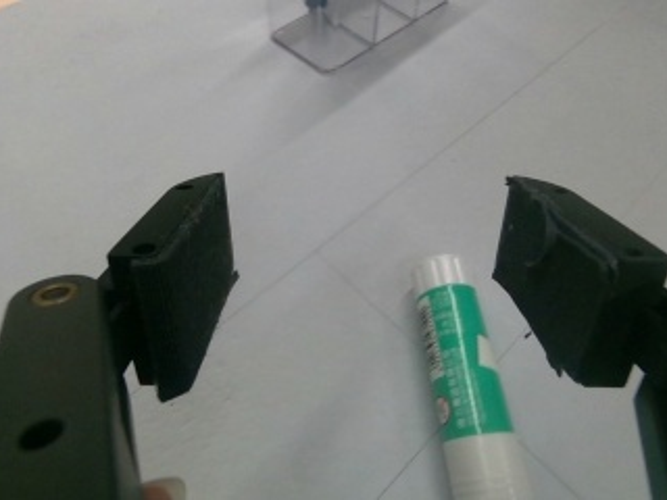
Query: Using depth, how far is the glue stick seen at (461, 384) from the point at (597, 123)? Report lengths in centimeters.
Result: About 19.5 centimeters.
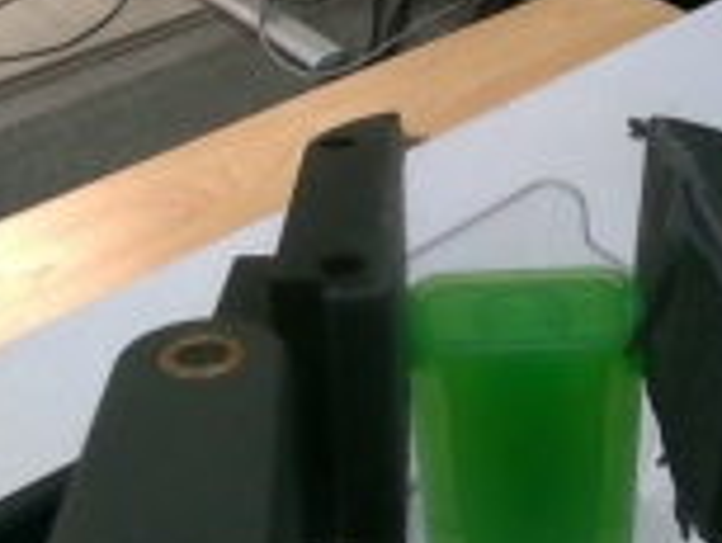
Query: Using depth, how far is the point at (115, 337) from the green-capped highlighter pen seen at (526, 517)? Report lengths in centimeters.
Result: About 32.0 centimeters.
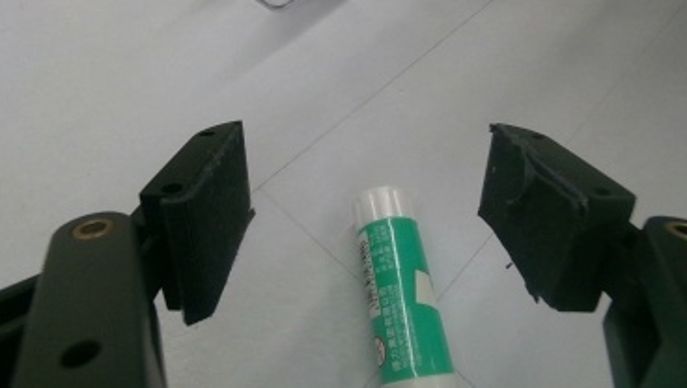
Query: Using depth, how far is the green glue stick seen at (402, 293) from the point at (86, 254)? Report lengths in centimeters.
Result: About 10.1 centimeters.
